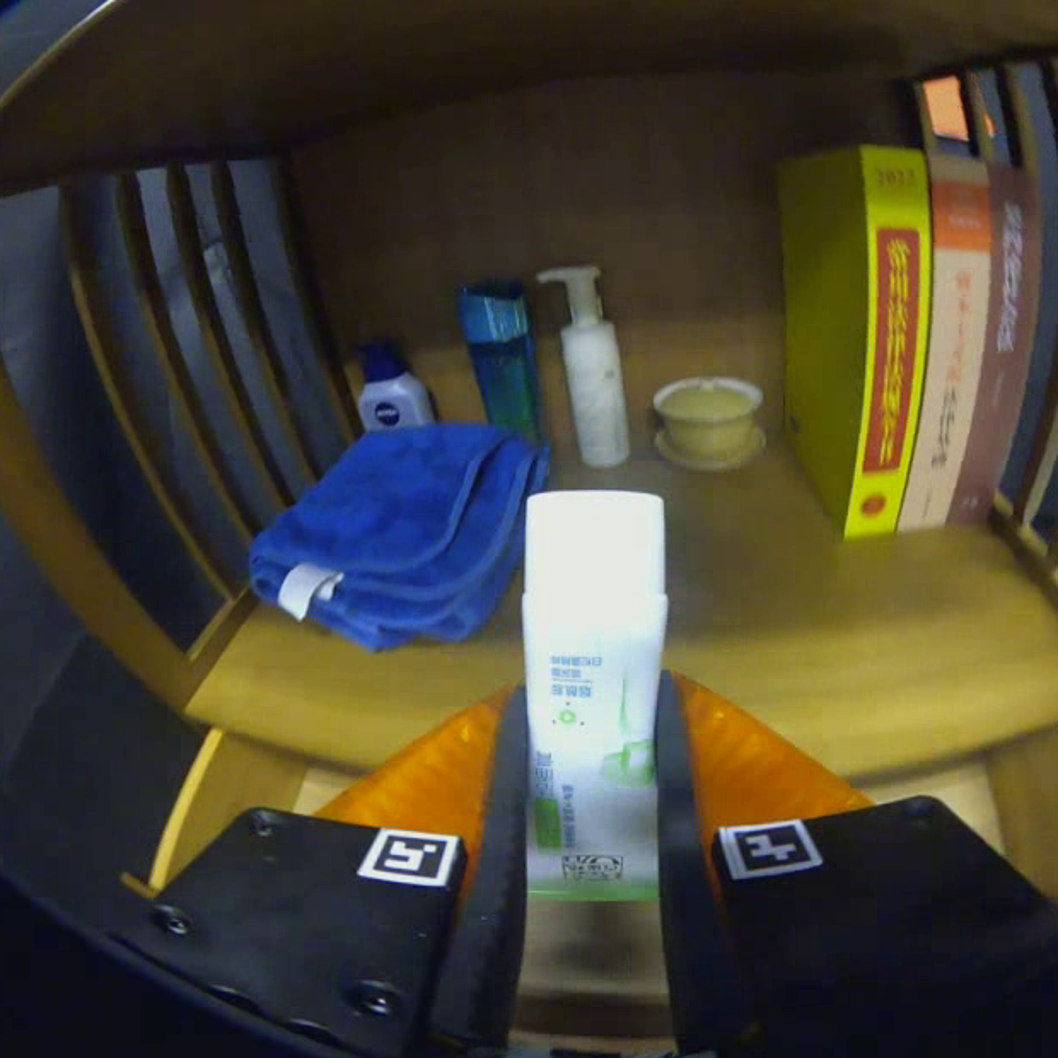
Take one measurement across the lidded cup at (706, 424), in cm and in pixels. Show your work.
Actual size ≈ 8.0 cm
Edges: (657, 428), (759, 420)
Apparent size = √((759 − 657)² + (428 − 420)²) = 102 px
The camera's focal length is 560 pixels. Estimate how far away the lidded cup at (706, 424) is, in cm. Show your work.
Distance from the camera = focal length × actual size ÷ apparent size = 560 × 8.0 ÷ 102 = 43.9 cm
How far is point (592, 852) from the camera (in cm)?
9.6
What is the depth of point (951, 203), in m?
0.222
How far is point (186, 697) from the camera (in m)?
0.264
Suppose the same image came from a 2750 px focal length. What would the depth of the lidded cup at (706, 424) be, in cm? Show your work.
Distance from the camera = focal length × actual size ÷ apparent size = 2750 × 8.0 ÷ 102 = 215.7 cm
